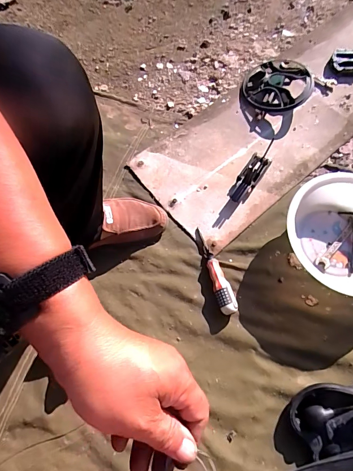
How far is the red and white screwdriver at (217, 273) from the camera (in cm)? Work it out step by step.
Edges: (198, 228), (231, 315)
Physical span across the view: about 19.1 cm
Span in pixels = sqrt((231 - 198)^2 + (315 - 228)^2) = 93 px
Focal length: about 330 px
Depth = focal length * physical span / span in pixels = 330 * 19.1 / 93 = 67.8 cm
